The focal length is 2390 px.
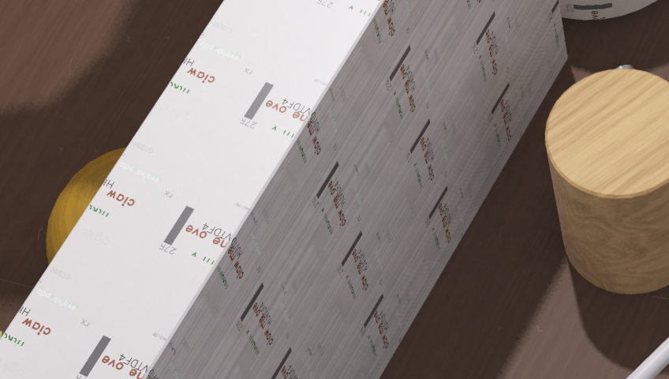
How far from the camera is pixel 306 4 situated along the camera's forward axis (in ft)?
2.611

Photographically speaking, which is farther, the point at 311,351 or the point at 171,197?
the point at 311,351

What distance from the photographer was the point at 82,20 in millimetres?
1036

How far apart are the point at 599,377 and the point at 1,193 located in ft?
0.872

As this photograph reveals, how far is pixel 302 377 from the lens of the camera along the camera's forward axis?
85.7 cm

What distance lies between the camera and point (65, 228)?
91.1cm

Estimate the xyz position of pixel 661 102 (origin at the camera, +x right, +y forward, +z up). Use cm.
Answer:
(12.0, 87.6, 3.2)

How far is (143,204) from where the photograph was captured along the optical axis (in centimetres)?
76.9

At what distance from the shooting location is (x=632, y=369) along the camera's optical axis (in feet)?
2.999

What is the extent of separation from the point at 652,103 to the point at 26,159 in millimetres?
280

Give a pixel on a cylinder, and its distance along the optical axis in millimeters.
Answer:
[614,178], 864 millimeters

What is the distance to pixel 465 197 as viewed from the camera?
93.8cm

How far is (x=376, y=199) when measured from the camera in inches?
33.65

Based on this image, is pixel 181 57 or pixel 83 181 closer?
pixel 83 181

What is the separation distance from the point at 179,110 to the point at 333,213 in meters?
0.073

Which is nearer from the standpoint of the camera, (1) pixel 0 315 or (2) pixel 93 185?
(2) pixel 93 185

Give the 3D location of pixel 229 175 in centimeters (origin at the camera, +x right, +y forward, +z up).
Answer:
(-3.4, 76.9, 0.4)

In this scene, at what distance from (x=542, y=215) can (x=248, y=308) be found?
0.654 feet
